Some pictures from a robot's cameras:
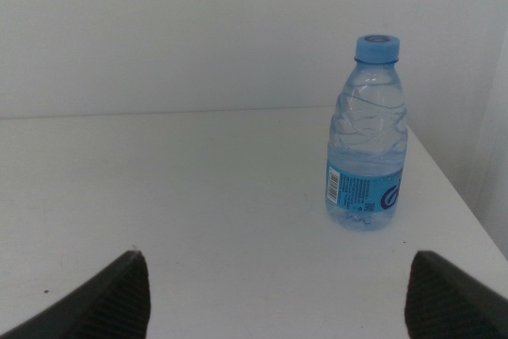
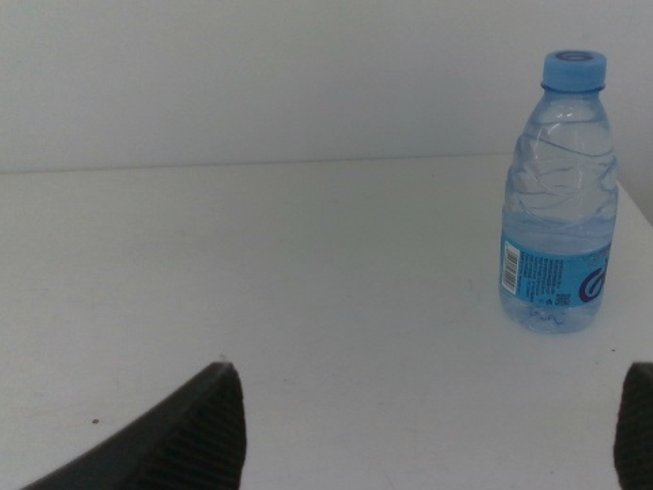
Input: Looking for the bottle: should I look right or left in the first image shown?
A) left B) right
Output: B
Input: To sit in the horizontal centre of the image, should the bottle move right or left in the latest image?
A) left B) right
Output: A
